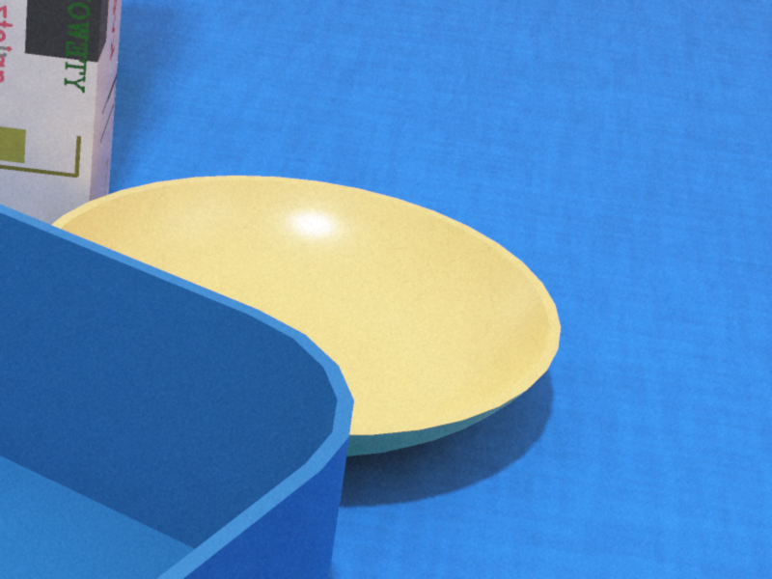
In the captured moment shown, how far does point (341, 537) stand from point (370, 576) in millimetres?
16

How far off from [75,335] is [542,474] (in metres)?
0.129

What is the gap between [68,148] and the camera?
51.2 cm

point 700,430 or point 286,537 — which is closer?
point 286,537

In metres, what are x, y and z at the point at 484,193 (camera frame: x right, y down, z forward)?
(0.033, -0.032, 0.622)

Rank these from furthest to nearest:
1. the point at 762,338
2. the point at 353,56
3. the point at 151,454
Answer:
the point at 353,56
the point at 762,338
the point at 151,454

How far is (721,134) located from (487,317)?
223 millimetres

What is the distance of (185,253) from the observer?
52.9cm

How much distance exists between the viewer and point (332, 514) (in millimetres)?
354

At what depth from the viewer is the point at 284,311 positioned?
1.712ft

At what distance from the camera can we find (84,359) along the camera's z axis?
41.6 centimetres

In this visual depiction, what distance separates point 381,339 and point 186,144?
144mm

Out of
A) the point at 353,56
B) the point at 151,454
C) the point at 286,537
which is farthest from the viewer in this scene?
the point at 353,56

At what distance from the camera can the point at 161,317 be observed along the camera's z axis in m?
0.399

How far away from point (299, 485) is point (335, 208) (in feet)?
0.722

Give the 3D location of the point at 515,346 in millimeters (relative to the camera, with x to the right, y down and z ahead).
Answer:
(35, 15, 492)

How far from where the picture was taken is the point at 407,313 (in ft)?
1.721

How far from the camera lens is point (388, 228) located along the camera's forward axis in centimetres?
54.1

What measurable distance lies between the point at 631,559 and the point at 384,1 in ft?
1.299

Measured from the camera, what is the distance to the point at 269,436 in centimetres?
39.3

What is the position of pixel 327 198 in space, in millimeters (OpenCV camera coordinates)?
(-17, -27, 545)

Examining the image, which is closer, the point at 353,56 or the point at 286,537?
the point at 286,537
